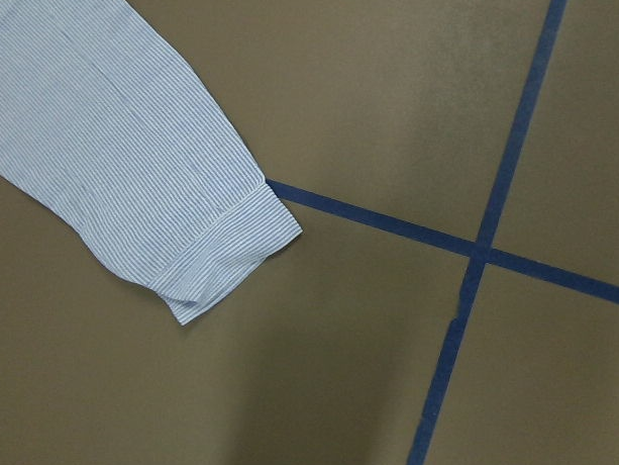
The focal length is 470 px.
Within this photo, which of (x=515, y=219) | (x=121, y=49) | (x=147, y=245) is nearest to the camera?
(x=515, y=219)

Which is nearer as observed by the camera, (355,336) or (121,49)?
(355,336)

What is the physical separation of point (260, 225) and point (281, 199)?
2.4 cm

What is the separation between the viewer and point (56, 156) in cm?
34.4

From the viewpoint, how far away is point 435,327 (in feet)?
0.955

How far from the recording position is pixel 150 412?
0.311 meters

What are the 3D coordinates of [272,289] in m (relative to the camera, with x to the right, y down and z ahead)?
(-0.025, 0.038, 0.310)

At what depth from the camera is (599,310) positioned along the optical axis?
278 millimetres

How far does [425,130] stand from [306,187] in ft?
0.283

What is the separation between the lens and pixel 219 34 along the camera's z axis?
33.7cm

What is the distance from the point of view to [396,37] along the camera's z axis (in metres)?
0.316

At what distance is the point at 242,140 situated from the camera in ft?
1.069

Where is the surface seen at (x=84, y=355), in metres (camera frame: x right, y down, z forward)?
(-0.156, 0.085, 0.323)

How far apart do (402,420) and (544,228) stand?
14.7cm

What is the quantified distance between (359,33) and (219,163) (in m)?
0.131

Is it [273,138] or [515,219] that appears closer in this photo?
[515,219]

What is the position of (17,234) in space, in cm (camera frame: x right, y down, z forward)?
(-21.4, 0.1, 34.2)

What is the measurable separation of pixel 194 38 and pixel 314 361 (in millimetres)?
243

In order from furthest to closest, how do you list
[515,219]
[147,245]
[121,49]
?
[121,49] > [147,245] > [515,219]

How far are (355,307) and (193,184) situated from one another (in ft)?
0.450

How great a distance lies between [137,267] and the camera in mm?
313

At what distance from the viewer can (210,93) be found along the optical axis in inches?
13.12

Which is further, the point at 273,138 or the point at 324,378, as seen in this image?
the point at 273,138
